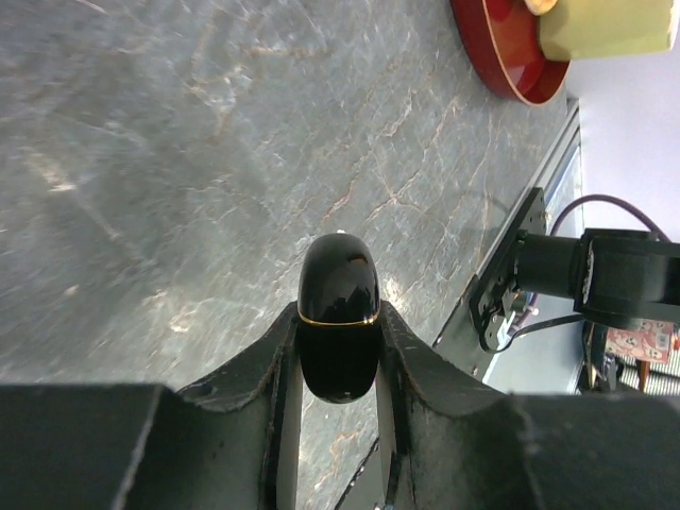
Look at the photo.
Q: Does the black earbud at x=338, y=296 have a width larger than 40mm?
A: No.
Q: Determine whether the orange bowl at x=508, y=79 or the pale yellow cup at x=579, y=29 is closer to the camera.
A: The nearer one is the orange bowl.
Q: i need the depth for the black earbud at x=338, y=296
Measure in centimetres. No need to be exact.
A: Roughly 11cm.
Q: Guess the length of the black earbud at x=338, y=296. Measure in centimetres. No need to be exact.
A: 5cm.
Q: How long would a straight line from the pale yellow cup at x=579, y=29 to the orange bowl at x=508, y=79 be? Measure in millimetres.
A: That's roughly 141mm.
